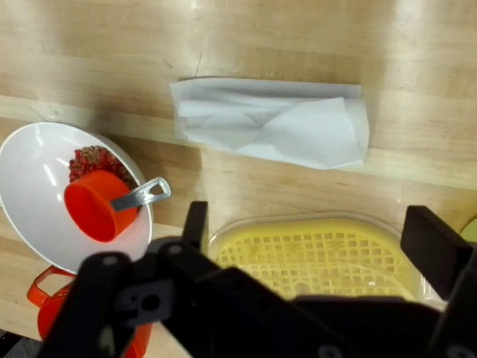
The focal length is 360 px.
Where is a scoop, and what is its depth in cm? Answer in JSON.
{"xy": [93, 214], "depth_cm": 41.3}
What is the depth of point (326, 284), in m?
0.39
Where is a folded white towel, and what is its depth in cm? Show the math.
Location: (271, 124)
Edge pixels: (175, 117), (368, 128)
Size in pixels = sqrt((368 - 175)^2 + (128 - 117)^2) = 193 px
Actual size: about 18.7 cm
Depth = focal length * actual size / size in pixels = 360 * 18.7 / 193 = 34.9 cm
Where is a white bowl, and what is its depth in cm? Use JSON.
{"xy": [34, 183], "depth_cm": 40.2}
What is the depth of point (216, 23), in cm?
32.8
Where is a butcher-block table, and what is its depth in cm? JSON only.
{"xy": [301, 36], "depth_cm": 31.4}
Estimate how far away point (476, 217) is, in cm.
34.3
